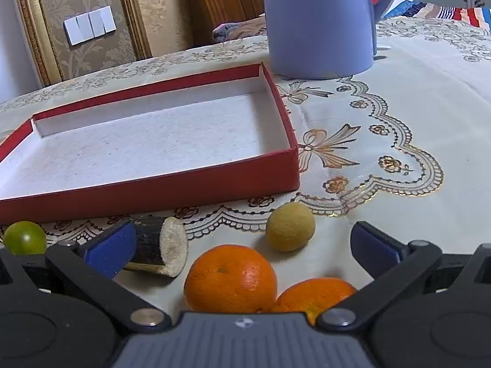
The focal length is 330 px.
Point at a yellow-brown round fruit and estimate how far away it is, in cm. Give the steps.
Location: (292, 223)
Opposite edges: (266, 238), (313, 215)
Span in pixels = √((313 - 266)² + (238 - 215)²) = 52 px
Physical span ≈ 2.9 cm
Depth = focal length · physical span / span in pixels = 330 · 2.9 / 52 = 18.4 cm
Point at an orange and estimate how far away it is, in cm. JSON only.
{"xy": [231, 278], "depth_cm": 13.2}
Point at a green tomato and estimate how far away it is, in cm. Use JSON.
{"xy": [25, 237], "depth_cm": 18.4}
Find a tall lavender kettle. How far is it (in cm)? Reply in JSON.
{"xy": [321, 12], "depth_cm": 37.1}
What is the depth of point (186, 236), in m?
0.190
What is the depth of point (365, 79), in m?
0.377
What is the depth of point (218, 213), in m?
0.216
